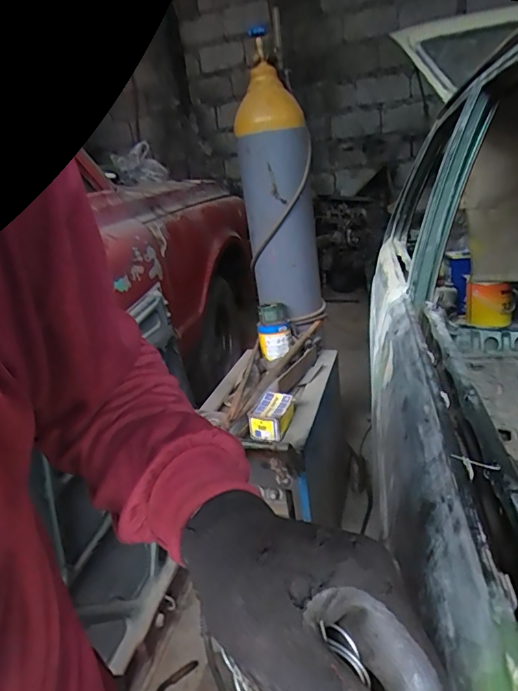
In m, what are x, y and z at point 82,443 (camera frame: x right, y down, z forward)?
(-0.130, 0.072, 0.353)

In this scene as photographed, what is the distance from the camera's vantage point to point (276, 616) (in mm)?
205

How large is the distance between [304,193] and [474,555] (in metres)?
1.31

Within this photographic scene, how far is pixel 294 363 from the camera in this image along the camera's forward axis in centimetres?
143.8

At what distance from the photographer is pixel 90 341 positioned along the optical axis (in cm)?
30.8

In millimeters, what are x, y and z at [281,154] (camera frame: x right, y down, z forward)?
(65, -537, 1351)

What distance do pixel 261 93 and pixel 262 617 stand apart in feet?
4.43

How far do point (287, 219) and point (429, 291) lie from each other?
2.122ft

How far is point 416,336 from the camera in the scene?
72.8 centimetres

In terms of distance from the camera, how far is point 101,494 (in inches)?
13.92

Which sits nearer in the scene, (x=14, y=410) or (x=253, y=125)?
(x=14, y=410)

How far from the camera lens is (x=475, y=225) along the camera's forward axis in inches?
48.64

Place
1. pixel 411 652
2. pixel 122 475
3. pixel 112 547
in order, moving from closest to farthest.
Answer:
1. pixel 411 652
2. pixel 122 475
3. pixel 112 547

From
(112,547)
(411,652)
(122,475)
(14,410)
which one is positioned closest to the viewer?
(411,652)

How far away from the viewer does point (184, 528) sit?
0.27m

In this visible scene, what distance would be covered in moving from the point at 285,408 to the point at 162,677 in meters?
0.81

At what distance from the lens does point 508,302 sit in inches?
67.65

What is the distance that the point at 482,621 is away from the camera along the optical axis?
0.28 meters

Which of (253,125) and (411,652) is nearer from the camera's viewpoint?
(411,652)

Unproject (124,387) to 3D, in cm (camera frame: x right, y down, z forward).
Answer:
(-10.0, 3.1, 35.8)

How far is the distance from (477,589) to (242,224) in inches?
96.04

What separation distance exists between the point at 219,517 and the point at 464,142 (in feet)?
2.65

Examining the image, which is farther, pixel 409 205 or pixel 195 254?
pixel 195 254
